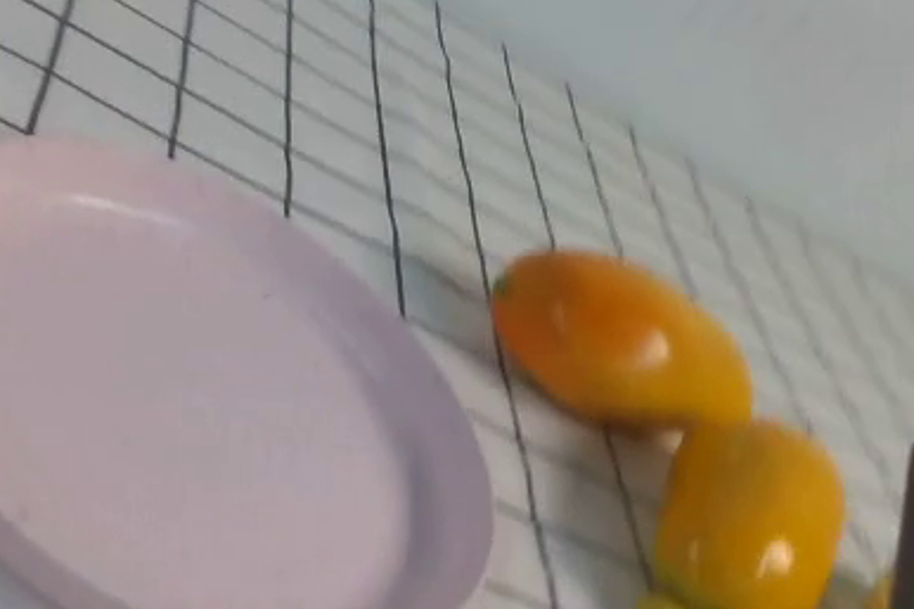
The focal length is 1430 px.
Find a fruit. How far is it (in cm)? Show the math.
Position in the image: (604, 335)
Opposite edges: (500, 338), (730, 338)
Size in pixels = 730 - 500 = 230 px
True size ~ 8.6 cm
Distance from the camera = focal length * true size / size in pixels = 1430 * 8.6 / 230 = 53.5 cm
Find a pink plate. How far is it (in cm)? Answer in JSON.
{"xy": [162, 401], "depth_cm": 38.1}
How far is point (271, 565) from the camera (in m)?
0.363
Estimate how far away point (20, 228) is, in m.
0.394
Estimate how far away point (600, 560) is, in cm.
45.5
